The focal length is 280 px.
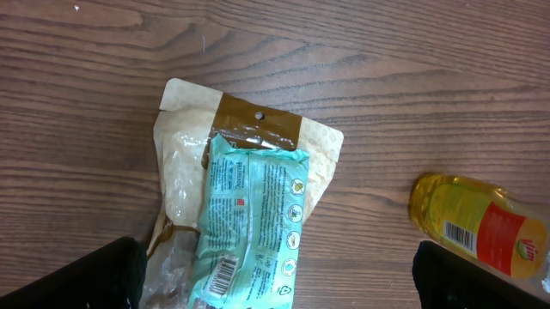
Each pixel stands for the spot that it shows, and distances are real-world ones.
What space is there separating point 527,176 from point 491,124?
0.247 ft

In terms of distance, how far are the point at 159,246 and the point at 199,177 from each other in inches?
2.35

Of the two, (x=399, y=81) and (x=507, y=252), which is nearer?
(x=507, y=252)

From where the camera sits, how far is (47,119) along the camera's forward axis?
0.210 m

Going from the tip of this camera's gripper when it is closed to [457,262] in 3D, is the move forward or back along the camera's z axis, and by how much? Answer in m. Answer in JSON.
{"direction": "back", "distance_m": 0.020}

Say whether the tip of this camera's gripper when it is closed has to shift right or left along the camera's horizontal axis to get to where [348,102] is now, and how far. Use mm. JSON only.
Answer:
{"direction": "right", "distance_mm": 66}

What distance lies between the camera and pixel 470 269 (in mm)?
72

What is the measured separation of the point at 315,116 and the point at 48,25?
214 mm

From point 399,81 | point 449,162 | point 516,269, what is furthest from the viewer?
point 449,162

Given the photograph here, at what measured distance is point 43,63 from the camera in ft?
0.670

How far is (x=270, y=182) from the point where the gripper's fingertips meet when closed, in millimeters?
108

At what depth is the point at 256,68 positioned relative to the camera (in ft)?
0.757

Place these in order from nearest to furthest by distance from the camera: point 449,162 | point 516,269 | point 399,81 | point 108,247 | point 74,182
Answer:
point 108,247 < point 516,269 < point 74,182 < point 399,81 < point 449,162

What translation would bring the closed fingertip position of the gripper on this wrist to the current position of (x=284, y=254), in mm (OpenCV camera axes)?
(7, 36, 102)

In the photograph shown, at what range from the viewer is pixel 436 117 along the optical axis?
0.870ft

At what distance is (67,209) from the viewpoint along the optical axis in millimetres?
221

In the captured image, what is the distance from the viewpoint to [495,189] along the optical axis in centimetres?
21.6

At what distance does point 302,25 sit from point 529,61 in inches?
9.15

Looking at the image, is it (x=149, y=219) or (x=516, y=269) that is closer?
(x=516, y=269)

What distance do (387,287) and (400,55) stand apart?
228 millimetres

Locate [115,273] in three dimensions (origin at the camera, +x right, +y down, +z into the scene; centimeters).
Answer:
(-4.7, 3.5, 8.2)

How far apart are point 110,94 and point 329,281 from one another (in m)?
0.254

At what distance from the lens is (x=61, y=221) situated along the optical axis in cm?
22.1

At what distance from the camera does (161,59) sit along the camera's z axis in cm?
21.8

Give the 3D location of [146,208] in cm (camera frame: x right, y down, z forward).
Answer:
(-10.7, 4.4, 23.1)

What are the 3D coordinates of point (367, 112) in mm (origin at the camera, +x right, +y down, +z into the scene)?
(83, -39, 253)
